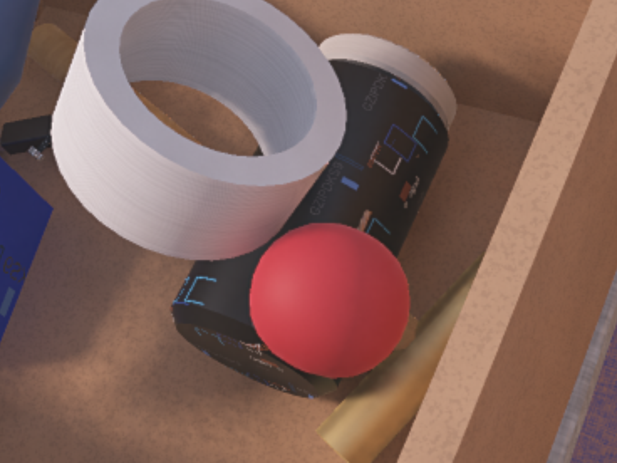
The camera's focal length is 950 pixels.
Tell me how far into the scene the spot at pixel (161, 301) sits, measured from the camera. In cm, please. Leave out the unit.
48.4
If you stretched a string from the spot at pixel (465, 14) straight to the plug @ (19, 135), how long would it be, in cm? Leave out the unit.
27.0
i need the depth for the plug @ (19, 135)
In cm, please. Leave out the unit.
54.7
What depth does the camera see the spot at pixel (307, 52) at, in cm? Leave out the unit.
37.2
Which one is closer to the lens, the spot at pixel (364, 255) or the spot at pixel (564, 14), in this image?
spot at pixel (364, 255)
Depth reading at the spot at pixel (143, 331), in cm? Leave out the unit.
47.8
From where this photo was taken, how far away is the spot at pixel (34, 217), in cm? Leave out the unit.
51.4
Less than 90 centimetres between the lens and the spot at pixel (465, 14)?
yes
